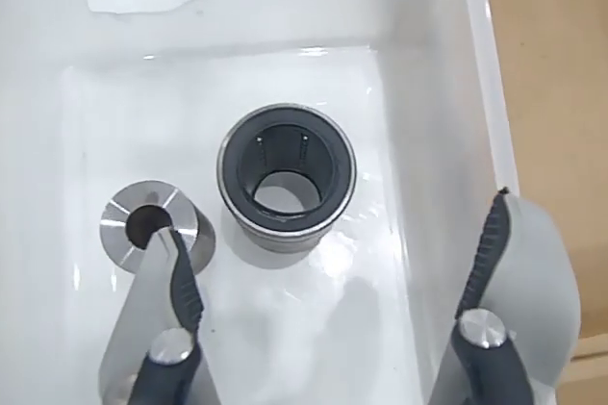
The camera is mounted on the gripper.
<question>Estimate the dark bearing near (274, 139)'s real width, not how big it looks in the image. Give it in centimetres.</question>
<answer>5.2</answer>
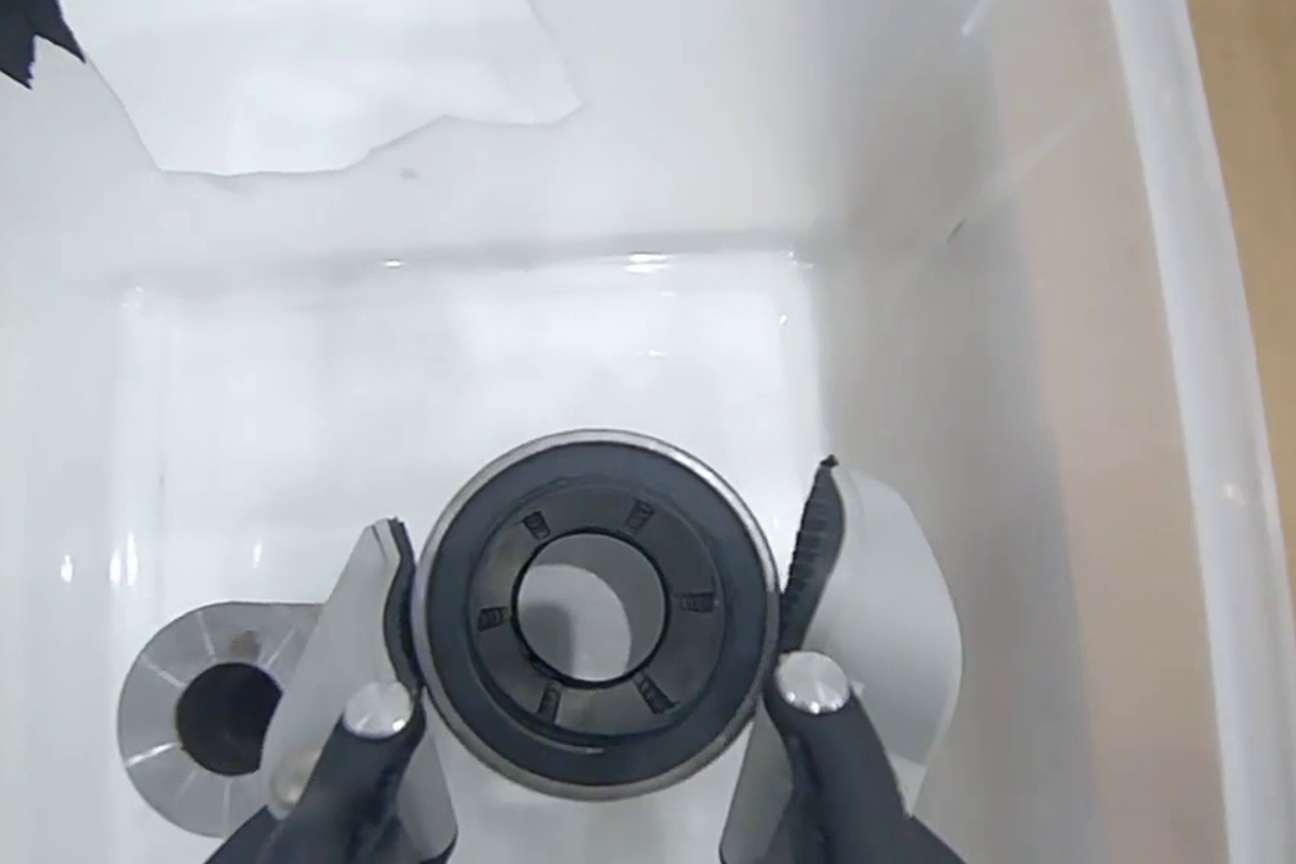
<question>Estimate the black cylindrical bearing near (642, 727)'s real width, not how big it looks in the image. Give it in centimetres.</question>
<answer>4.9</answer>
